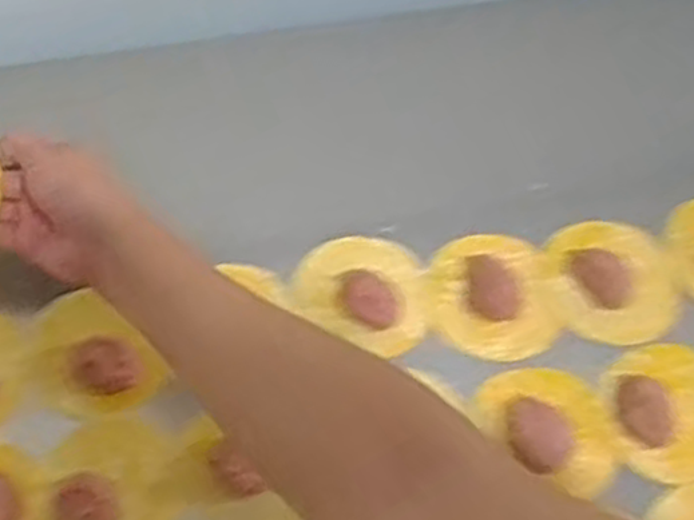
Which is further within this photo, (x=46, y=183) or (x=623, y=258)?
(x=623, y=258)

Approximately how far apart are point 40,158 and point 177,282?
0.119 m

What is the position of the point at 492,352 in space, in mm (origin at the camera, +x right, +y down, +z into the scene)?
(87, 55, 587)

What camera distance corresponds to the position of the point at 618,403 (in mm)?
569

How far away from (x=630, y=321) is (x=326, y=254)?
0.188m

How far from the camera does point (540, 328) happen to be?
594 millimetres

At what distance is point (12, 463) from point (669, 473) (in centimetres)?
36.9

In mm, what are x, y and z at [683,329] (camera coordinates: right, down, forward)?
(207, 43, 611)

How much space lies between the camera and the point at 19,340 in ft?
1.840

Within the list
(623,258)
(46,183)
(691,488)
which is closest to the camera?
(46,183)

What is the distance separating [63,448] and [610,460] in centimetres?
30.8

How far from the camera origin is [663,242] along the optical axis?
2.043 ft

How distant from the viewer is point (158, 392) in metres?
0.539

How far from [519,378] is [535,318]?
4.0 cm

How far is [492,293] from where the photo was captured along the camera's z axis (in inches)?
23.56

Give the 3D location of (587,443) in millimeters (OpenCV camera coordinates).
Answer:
(135, 103, 555)

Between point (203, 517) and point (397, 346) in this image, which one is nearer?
point (203, 517)

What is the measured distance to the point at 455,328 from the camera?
591mm

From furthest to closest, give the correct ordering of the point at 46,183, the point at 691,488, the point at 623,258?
1. the point at 623,258
2. the point at 691,488
3. the point at 46,183

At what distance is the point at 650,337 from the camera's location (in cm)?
60.3

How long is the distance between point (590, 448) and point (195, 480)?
0.728 feet

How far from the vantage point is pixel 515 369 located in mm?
584

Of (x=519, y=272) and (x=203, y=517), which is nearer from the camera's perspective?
(x=203, y=517)
